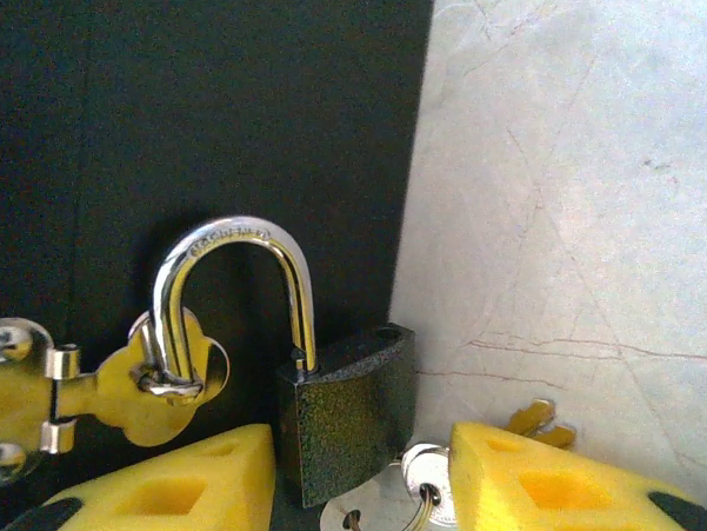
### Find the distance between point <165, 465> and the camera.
Approx. 72 millimetres.

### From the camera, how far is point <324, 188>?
Approx. 94 millimetres.

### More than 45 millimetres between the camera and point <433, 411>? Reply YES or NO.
YES.

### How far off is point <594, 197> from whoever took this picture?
Approx. 81 millimetres.

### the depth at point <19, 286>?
Approx. 62 millimetres.

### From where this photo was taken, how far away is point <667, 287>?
Approx. 73 millimetres.

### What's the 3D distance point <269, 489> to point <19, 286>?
Approx. 57 millimetres.

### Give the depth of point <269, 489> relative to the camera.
Approx. 89 millimetres.

